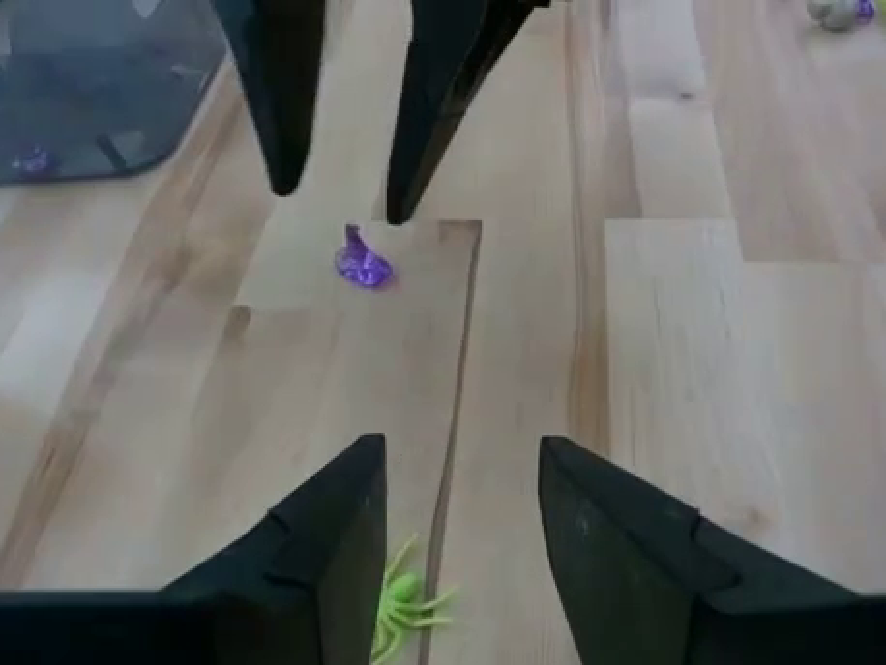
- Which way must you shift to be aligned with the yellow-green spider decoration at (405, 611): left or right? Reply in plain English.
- Relative to the gripper, the yellow-green spider decoration at (405, 611) is on the left.
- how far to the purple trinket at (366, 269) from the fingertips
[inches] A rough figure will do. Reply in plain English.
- The gap from the gripper tips to the purple trinket at (366, 269) is around 5 inches.
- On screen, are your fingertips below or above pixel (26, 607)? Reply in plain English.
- The fingertips appear above pixel (26, 607) in the photo.
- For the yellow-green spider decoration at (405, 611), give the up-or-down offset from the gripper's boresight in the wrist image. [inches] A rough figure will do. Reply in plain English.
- According to the wrist camera, the yellow-green spider decoration at (405, 611) sits relative to the claw's center line at 2 inches down.
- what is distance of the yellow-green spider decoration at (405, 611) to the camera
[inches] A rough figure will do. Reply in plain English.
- The yellow-green spider decoration at (405, 611) sits 6 inches from the camera.
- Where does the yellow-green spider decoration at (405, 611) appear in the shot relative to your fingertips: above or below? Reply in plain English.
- The yellow-green spider decoration at (405, 611) appears below the fingertips in the shot.
